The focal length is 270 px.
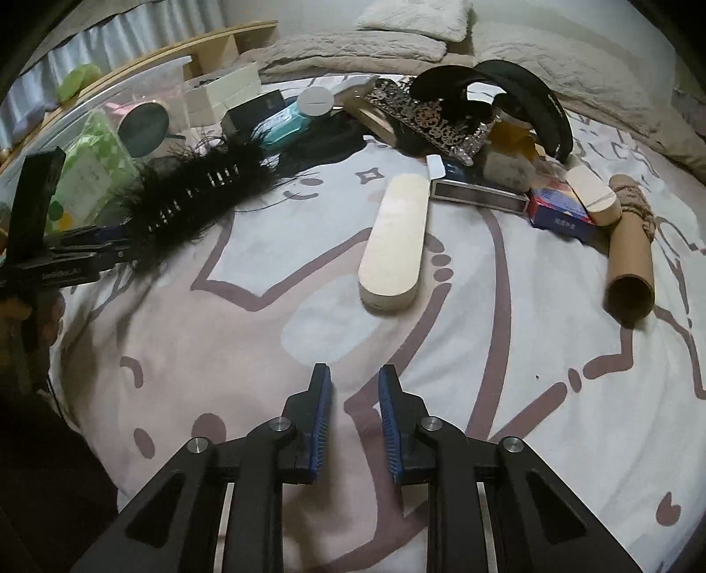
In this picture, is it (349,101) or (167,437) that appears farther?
(349,101)

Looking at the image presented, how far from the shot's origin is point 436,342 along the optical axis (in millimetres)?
134

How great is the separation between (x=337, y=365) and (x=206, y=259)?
0.144m

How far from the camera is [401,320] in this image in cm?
14.5

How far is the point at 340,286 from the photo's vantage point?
0.163 m

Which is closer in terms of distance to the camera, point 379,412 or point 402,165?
point 379,412

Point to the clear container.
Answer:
(146, 79)

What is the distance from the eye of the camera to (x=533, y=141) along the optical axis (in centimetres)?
21.2

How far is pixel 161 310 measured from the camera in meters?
0.167

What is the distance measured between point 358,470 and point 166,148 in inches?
19.76

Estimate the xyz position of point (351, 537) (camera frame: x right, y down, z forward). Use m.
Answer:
(-0.002, 0.096, 0.081)

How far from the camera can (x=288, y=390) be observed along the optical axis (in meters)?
0.125

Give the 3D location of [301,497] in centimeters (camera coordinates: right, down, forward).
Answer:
(-2.3, 8.3, 9.3)

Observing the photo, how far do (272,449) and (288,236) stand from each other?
0.532 ft

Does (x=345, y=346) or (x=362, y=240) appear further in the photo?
(x=362, y=240)

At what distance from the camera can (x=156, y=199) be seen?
0.591 feet

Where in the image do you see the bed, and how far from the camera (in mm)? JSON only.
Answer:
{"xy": [309, 335], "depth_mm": 144}

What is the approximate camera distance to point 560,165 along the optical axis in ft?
0.827

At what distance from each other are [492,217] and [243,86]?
80.1 centimetres
